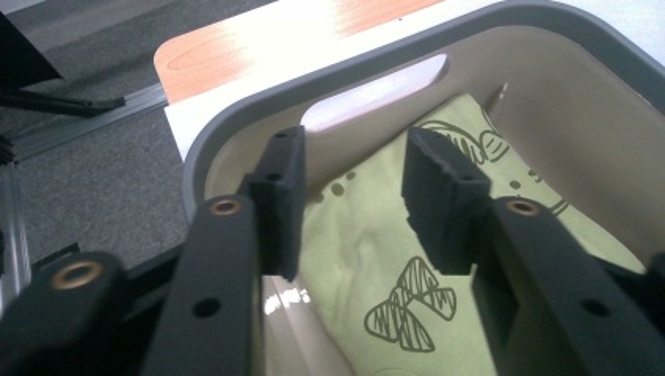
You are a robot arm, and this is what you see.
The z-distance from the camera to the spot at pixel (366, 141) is 18.9 centimetres.
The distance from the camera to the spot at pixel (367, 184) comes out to 18.1 centimetres.
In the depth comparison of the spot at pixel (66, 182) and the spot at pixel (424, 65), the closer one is the spot at pixel (424, 65).
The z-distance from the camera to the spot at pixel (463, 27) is 15.6 centimetres.
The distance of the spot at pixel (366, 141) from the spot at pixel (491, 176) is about 7.1 centimetres.
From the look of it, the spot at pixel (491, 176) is 18.6 centimetres from the camera.
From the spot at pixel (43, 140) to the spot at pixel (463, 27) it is 129.1 centimetres.
